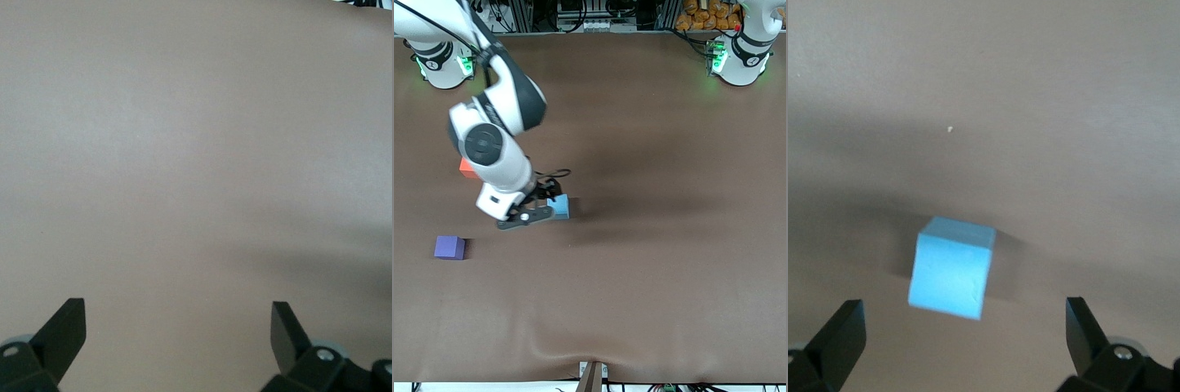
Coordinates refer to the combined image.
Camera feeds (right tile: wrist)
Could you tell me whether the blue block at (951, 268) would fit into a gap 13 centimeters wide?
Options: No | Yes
Yes
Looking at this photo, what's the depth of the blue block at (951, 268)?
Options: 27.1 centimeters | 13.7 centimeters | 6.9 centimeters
27.1 centimeters
